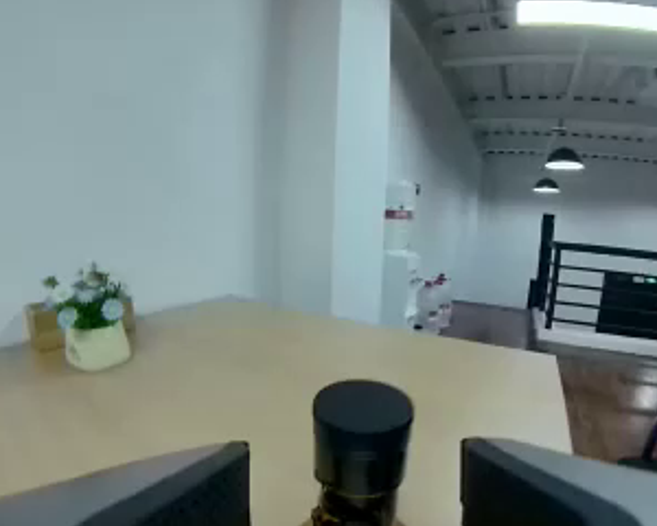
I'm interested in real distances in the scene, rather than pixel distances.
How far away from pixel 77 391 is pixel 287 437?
0.355 metres

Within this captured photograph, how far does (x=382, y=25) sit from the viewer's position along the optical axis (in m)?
1.478

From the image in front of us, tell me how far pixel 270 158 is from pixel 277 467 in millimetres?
1155

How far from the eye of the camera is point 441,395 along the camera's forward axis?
49.1 cm

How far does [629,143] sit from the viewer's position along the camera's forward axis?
3.798m

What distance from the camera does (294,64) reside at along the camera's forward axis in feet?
4.177

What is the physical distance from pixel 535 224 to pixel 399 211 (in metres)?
3.753

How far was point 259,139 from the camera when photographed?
1.211 meters

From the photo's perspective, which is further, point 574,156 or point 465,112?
point 465,112

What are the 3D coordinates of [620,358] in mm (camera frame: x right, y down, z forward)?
(2631, 853, 2307)

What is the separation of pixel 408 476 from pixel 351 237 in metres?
1.131

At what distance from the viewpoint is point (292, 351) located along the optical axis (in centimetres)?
66.2

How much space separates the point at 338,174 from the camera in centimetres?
125.3

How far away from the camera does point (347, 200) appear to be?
1336 mm

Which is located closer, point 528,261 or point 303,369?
point 303,369

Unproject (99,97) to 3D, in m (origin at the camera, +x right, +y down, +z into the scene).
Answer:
(-0.577, -0.417, 0.696)

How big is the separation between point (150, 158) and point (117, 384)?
63.5 centimetres

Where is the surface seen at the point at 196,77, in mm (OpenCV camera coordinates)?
(-420, -584, 934)

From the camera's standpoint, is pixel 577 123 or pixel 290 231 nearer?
pixel 290 231

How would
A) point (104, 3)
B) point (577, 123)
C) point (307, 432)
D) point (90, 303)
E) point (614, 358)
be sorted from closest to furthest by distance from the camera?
1. point (307, 432)
2. point (90, 303)
3. point (104, 3)
4. point (614, 358)
5. point (577, 123)

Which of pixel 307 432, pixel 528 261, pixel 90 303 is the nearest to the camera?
pixel 307 432

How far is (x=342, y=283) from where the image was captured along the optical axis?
1.366 meters

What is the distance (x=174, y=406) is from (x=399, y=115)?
260.4 cm
